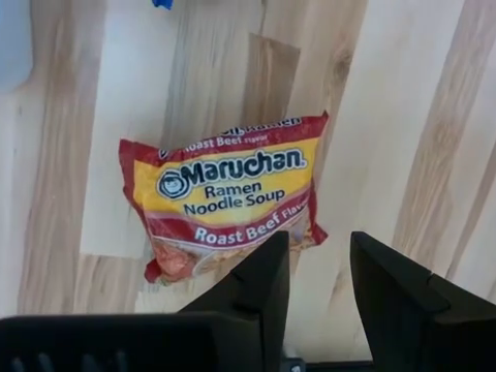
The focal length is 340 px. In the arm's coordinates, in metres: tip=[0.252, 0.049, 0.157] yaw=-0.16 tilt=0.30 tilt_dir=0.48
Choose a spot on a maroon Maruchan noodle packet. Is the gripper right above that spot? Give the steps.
Maroon Maruchan noodle packet: pixel (225, 196)
Spot straight below the gripper: (262, 189)
Offset right in the picture ≈ -0.025 m
Offset up in the picture ≈ -0.004 m
Picture right, in the arm's axes = (cos(yaw), sin(yaw)) = (cos(-0.16), sin(-0.16)) = (0.987, -0.159)
Picture up, in the arm's axes = (-sin(yaw), cos(yaw)) = (0.159, 0.987)
Move = offset right * picture right + offset up * picture up = -0.025 * (0.987, -0.159) + (-0.004) * (0.159, 0.987) = (-0.025, 0.000) m
New position = tip + move = (0.252, 0.049) + (-0.025, 0.000) = (0.227, 0.049) m
Distance to move = sqrt((-0.025)^2 + 0.000^2) = 0.025 m
Lined up (within 0.02 m)? 0.025 >= 0.02, so no
